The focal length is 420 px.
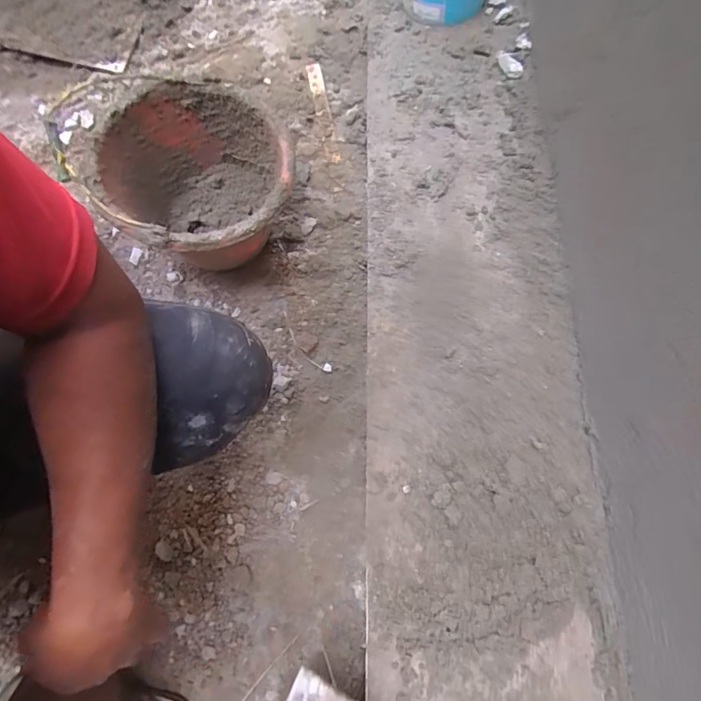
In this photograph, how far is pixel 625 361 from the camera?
522 millimetres

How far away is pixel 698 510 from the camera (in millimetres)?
402

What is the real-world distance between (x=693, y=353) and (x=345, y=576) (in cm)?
52.4

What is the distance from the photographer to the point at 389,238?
703 mm

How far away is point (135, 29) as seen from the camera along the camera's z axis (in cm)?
92.5

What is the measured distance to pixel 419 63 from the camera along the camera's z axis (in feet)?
2.698

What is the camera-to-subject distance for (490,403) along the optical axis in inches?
23.86

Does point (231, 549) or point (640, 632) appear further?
point (231, 549)

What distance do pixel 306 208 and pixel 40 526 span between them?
27.36 inches

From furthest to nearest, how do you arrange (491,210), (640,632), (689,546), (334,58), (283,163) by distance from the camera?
1. (334,58)
2. (491,210)
3. (283,163)
4. (640,632)
5. (689,546)

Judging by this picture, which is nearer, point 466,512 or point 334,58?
point 466,512

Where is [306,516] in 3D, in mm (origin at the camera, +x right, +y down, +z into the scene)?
(-69, 260, 655)

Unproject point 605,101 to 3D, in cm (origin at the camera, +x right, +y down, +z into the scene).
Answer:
(37.1, -36.3, 60.9)

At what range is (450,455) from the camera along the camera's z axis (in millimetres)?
589

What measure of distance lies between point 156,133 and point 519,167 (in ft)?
1.989

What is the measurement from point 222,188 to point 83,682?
0.698 metres

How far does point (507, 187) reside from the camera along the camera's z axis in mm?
714

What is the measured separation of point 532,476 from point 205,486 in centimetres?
49.5

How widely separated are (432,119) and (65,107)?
30.13 inches

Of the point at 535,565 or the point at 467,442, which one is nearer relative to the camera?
the point at 535,565

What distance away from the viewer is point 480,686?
50.9 centimetres

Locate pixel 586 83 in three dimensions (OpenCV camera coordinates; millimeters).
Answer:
(354, -401, 627)

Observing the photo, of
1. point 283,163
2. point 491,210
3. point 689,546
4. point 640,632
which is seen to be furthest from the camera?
point 491,210
